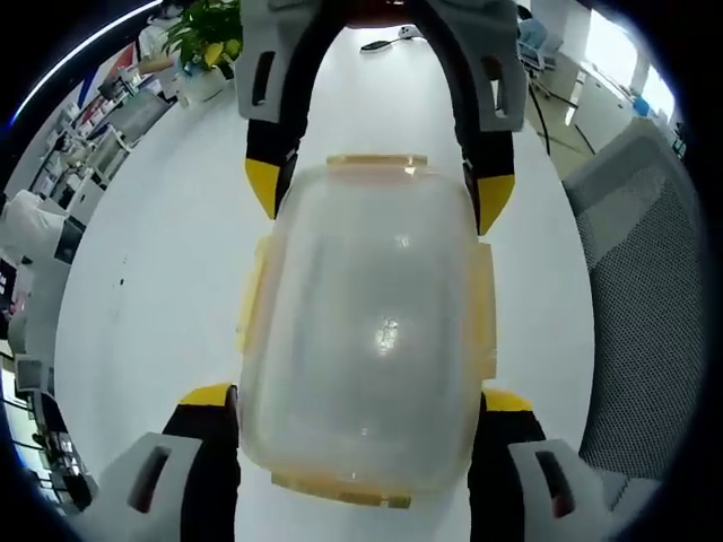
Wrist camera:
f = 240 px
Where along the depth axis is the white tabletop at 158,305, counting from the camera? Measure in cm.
Somewhere near 21 cm.
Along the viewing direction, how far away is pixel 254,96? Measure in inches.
It's roughly 3 in from the lens.
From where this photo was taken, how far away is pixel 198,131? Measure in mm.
367 mm from the camera.
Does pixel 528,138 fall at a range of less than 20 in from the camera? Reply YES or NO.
YES
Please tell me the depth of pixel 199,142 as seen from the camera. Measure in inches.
13 in.
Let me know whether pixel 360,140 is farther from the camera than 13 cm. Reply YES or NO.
YES
